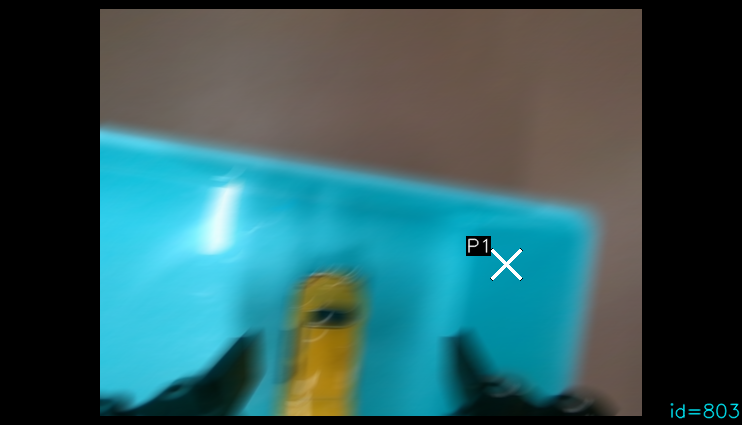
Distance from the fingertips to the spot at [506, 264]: 0.115 meters.
